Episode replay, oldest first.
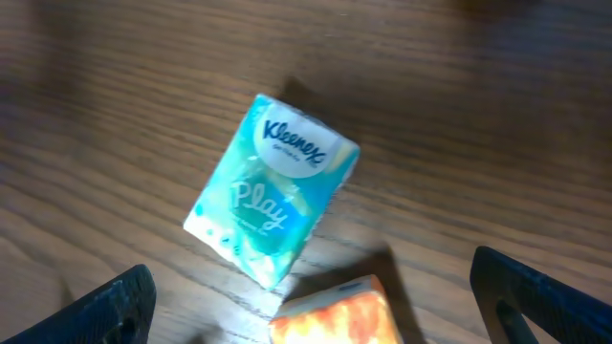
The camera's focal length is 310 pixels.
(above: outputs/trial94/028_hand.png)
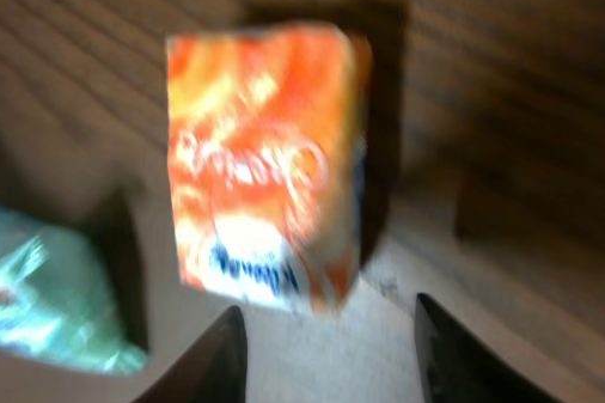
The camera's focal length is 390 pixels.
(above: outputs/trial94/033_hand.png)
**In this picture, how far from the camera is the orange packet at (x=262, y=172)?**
4.0 in, roughly.

